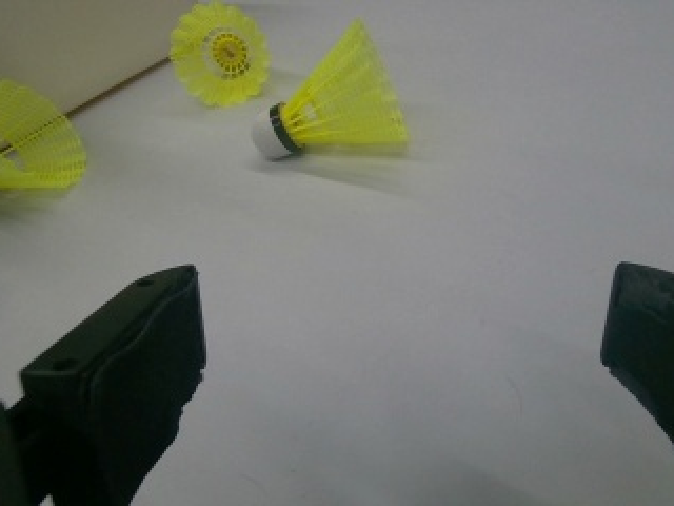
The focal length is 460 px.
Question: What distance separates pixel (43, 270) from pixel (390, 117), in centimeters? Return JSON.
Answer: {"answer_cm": 18.6}

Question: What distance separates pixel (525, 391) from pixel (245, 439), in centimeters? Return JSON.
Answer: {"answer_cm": 8.9}

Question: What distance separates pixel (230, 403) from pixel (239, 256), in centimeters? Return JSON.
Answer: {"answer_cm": 7.3}

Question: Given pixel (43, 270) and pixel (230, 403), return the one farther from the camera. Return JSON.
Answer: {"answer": "pixel (43, 270)"}

